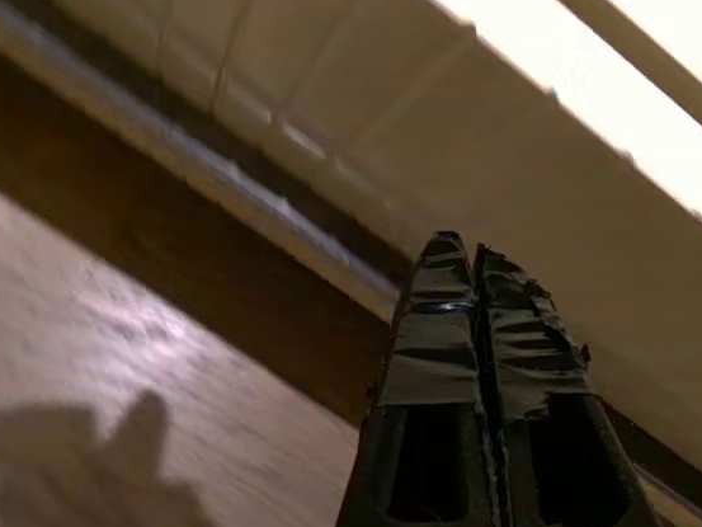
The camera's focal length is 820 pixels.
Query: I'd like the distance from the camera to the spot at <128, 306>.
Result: around 0.544m
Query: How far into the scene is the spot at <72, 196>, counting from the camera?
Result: around 0.544m
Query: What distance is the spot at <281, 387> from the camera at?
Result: around 0.559m
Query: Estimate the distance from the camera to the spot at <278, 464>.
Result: around 0.551m
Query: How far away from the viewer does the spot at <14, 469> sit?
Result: around 0.513m
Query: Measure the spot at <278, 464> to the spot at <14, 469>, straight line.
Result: around 0.164m
